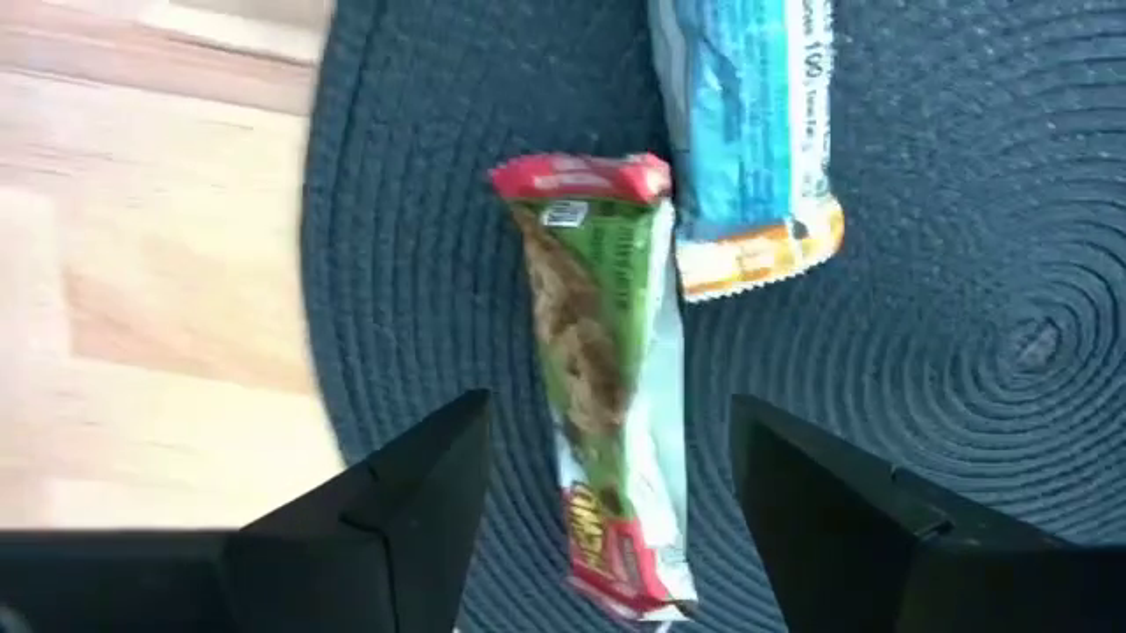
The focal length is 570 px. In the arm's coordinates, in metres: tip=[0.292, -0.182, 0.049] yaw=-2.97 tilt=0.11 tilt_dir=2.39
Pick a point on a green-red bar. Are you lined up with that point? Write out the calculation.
Green-red bar: at (599, 368)
Going straight down, the gripper lands at: (604, 363)
Error right in the picture ≈ 0.000 m
Error up in the picture ≈ -0.002 m
Picture right, in the arm's axes = (cos(yaw), sin(yaw)) = (cos(-2.97), sin(-2.97)) = (-0.985, -0.171)
Picture up, in the arm's axes = (-sin(yaw), cos(yaw)) = (0.171, -0.985)
Move = error right * picture right + error up * picture up = 0.000 * (-0.985, -0.171) + (-0.002) * (0.171, -0.985) = (0.000, 0.002) m
Target = tip + move = (0.292, -0.182) + (0.000, 0.002) = (0.292, -0.180) m
Length of the move = sqrt(0.000^2 + 0.002^2) = 0.002 m
Lined up (within 0.02 m)? 0.002 < 0.02, so yes
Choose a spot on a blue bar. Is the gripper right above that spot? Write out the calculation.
Blue bar: at (748, 122)
Going straight down, the gripper lands at: (604, 363)
Error right in the picture ≈ 0.030 m
Error up in the picture ≈ 0.052 m
Picture right, in the arm's axes = (cos(yaw), sin(yaw)) = (cos(-2.97), sin(-2.97)) = (-0.985, -0.171)
Picture up, in the arm's axes = (-sin(yaw), cos(yaw)) = (0.171, -0.985)
Move = error right * picture right + error up * picture up = 0.030 * (-0.985, -0.171) + 0.052 * (0.171, -0.985) = (-0.021, -0.056) m
Target = tip + move = (0.292, -0.182) + (-0.021, -0.056) = (0.271, -0.238) m
Length of the move = sqrt((-0.021)^2 + (-0.056)^2) = 0.060 m
Lined up (within 0.02 m)? 0.060 >= 0.02, so no
